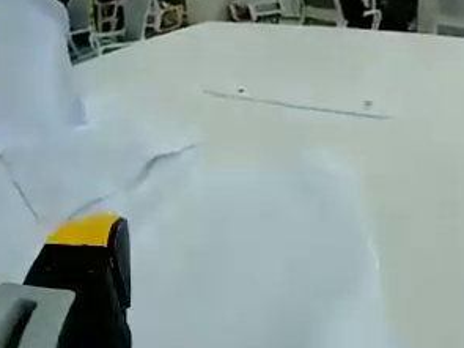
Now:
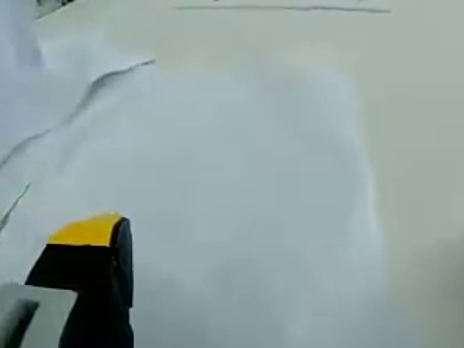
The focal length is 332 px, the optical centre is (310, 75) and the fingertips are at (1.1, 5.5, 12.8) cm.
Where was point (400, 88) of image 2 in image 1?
[401, 189]
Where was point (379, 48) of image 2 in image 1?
[386, 153]
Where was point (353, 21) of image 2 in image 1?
[361, 126]
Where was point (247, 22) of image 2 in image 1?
[275, 120]
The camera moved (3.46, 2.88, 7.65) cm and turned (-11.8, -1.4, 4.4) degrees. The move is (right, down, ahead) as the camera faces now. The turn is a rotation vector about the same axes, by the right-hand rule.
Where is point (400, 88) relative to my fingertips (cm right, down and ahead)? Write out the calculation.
Same point in image 1: (401, 189)
Lens distortion: too large to triangulate
Depth ≈ 21.4 cm
Right of the camera ≈ 6.0 cm
Down from the camera ≈ 0.9 cm
Offset = (right, down, depth) - fingertips = (6.0, 0.9, 21.4) - (1.1, 5.5, 12.8) = (4.9, -4.6, 8.6) cm
Would closing now pinch that exact spot? no
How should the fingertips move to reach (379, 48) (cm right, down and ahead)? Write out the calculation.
Same point in image 1: (386, 153)
Lens distortion: too large to triangulate
Depth ≈ 26.8 cm
Right of the camera ≈ 5.7 cm
Down from the camera ≈ -2.3 cm
Offset = (right, down, depth) - fingertips = (5.7, -2.3, 26.8) - (1.1, 5.5, 12.8) = (4.6, -7.8, 14.0) cm
Would closing now pinch that exact spot? no
